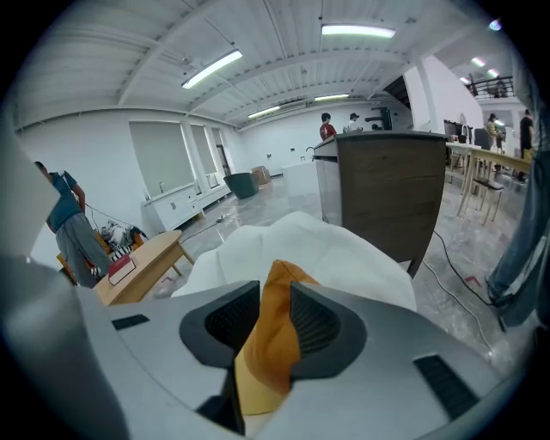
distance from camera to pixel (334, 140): 34.6 cm
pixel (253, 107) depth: 362.6 cm
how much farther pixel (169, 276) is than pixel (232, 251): 57.0 cm
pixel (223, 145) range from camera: 435.5 cm
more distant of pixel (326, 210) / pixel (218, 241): pixel (218, 241)
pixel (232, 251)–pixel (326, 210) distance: 64.5 cm
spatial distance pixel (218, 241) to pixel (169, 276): 68.7 cm
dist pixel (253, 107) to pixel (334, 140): 488.4 cm
